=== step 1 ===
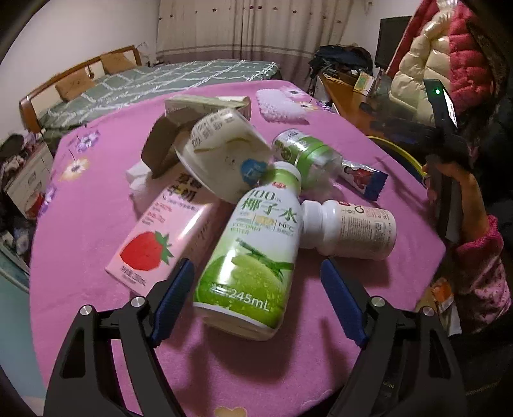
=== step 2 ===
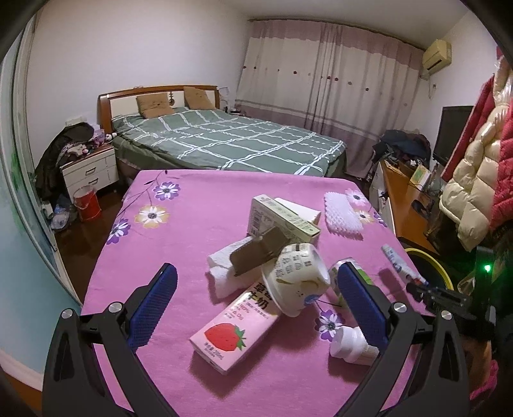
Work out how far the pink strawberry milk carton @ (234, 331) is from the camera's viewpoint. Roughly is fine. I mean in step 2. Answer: 17 cm
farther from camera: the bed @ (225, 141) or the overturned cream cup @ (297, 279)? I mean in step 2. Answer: the bed
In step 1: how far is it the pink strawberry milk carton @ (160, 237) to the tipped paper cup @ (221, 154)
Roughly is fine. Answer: 7 cm
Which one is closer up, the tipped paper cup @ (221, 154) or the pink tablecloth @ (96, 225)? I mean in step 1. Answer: the tipped paper cup
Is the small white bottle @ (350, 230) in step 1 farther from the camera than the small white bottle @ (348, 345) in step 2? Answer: no
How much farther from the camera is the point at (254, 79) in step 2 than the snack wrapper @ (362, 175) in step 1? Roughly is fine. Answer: 279 cm
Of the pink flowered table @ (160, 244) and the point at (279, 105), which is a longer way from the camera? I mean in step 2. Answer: the point at (279, 105)
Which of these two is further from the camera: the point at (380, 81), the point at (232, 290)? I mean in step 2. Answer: the point at (380, 81)
